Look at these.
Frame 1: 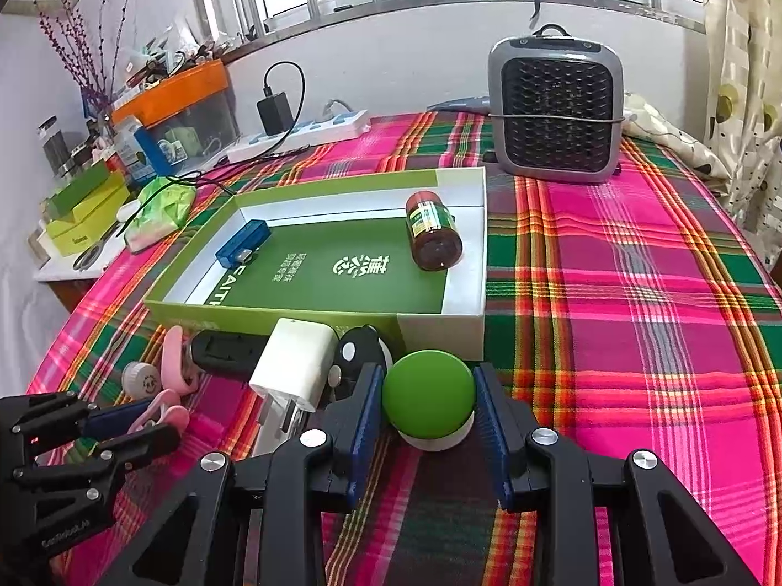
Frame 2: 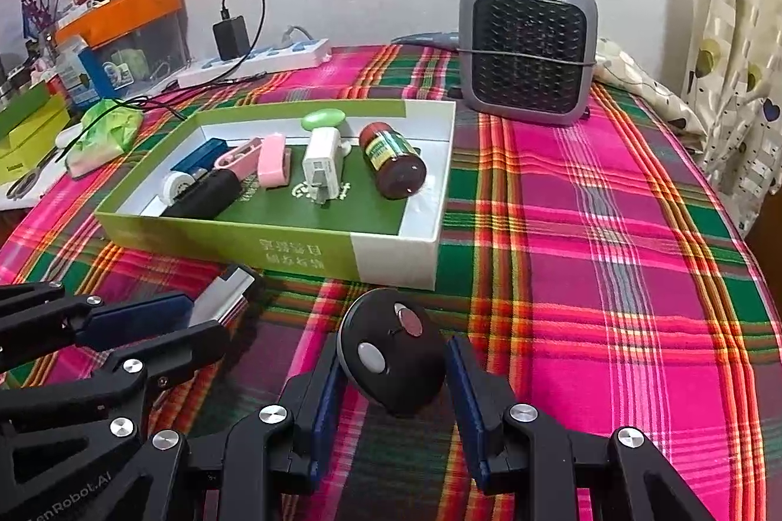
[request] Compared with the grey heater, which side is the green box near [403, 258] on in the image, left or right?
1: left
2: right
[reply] 1
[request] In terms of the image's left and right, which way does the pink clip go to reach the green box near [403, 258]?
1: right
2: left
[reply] 1
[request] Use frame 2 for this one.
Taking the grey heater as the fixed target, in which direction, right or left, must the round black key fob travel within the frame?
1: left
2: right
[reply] 2
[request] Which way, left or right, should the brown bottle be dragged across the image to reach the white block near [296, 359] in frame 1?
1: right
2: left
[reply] 2
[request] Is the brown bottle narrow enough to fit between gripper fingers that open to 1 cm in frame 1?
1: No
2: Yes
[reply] 1
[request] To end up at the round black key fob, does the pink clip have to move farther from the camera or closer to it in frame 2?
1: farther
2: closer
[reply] 2
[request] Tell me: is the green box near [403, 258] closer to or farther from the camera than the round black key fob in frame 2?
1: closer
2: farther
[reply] 2
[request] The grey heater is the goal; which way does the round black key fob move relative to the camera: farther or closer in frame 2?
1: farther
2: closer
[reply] 1
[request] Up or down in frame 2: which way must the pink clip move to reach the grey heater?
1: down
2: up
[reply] 2
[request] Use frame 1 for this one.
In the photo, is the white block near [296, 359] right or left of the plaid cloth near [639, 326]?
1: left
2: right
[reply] 1
